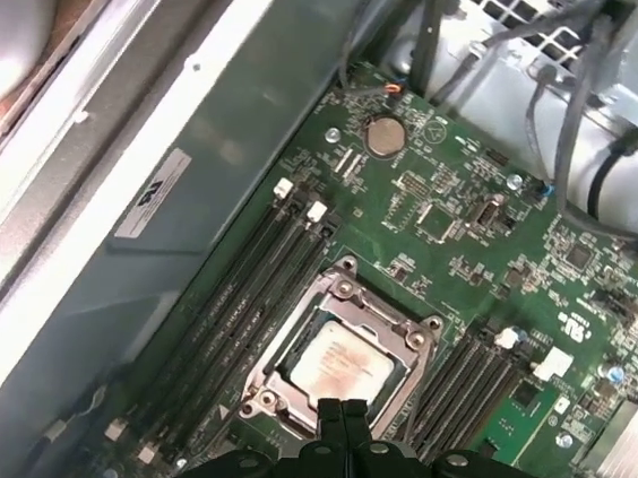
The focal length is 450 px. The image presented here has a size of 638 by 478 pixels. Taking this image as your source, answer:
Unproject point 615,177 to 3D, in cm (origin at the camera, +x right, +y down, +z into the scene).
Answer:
(17.0, -3.5, 25.6)

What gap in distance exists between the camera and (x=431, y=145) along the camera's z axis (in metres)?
0.243

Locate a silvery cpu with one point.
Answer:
[338,362]

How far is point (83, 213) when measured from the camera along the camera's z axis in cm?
9.0

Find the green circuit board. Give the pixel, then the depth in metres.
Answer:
(464,254), 0.241 metres

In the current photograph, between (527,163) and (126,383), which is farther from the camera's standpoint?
(527,163)

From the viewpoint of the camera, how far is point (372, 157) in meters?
0.242

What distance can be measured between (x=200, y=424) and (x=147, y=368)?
0.134 feet

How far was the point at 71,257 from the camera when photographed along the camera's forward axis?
3.55 inches

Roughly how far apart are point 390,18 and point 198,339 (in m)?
0.209

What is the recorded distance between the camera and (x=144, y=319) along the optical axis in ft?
0.718

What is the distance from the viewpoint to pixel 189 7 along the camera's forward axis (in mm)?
91

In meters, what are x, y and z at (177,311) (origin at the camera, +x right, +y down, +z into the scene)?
(-0.075, 0.038, 0.236)

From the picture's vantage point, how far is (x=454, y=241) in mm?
241

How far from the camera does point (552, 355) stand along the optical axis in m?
0.239

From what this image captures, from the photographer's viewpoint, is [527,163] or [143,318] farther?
[527,163]

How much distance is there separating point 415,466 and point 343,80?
0.177 meters

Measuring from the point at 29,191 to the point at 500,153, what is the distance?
0.220 metres
